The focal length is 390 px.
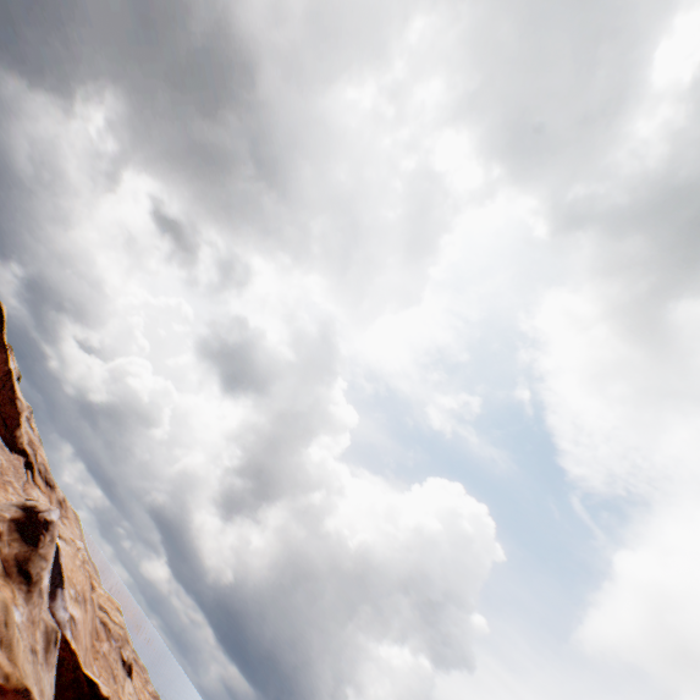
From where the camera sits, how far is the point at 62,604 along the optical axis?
84.9ft

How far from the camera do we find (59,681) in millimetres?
23814

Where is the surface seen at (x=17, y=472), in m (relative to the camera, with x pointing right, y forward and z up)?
(-24.99, 28.74, -9.13)

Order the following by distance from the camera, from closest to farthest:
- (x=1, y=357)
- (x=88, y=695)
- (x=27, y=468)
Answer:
(x=88, y=695)
(x=1, y=357)
(x=27, y=468)

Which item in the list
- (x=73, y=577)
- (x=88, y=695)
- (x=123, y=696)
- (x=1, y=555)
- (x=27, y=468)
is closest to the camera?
(x=1, y=555)

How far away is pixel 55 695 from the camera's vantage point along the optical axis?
2362 centimetres

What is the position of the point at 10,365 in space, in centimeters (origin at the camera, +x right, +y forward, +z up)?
(-3789, 4239, -171)

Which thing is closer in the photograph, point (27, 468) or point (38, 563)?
point (38, 563)

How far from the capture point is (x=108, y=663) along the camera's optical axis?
106 ft

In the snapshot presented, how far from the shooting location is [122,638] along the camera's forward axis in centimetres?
3614

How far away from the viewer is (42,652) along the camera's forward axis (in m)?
19.0

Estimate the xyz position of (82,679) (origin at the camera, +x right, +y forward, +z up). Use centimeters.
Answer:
(-1650, 2392, -2025)

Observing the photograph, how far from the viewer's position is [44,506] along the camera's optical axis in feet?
72.5

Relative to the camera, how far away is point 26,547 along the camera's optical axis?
20.0 meters

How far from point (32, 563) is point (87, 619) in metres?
14.6

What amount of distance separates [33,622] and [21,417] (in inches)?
1360

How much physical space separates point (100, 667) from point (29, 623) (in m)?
18.6

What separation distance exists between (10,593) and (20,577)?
133 centimetres

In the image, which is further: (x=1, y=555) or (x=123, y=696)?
(x=123, y=696)

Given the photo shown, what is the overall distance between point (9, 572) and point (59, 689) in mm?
11289

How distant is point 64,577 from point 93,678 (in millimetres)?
6729

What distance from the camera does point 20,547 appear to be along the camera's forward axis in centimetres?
1970
